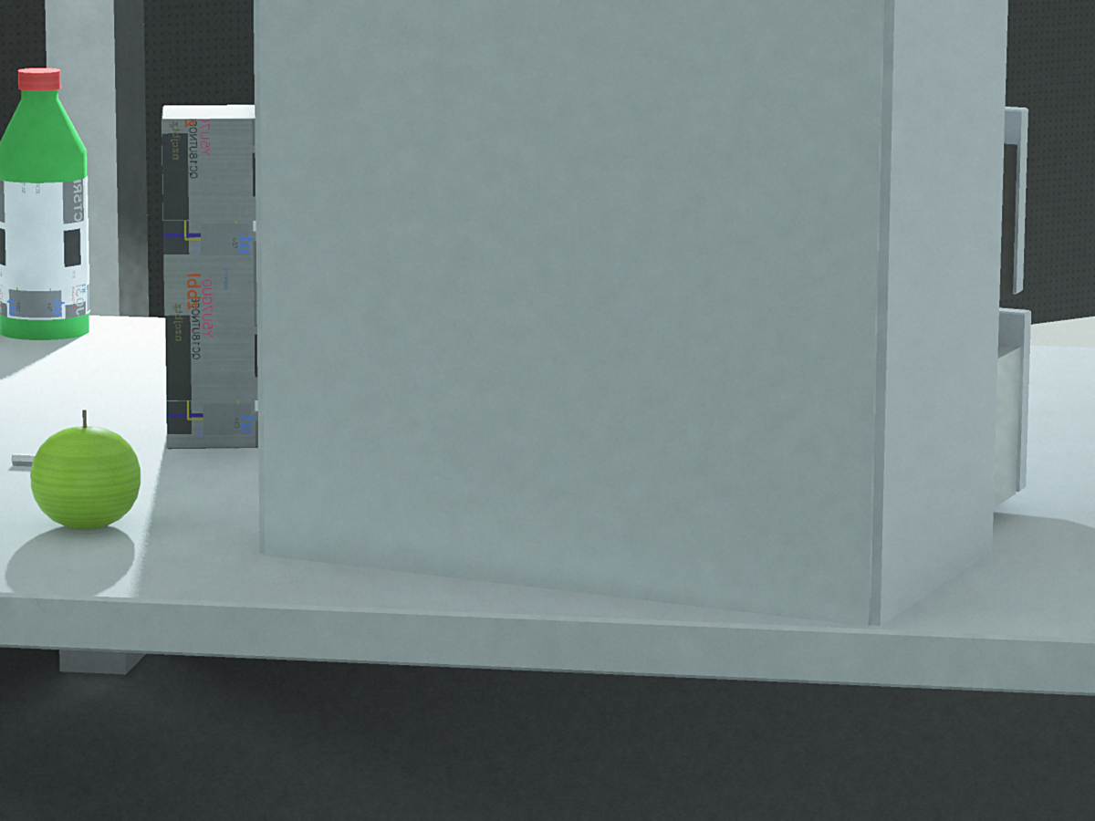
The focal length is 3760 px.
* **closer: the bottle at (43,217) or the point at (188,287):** The point at (188,287).
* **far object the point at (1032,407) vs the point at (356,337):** The point at (1032,407).
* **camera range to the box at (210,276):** 232 cm.
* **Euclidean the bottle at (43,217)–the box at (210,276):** 40 cm.
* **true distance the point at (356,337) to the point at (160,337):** 72 cm.
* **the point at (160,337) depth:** 272 cm.
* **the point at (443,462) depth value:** 201 cm.
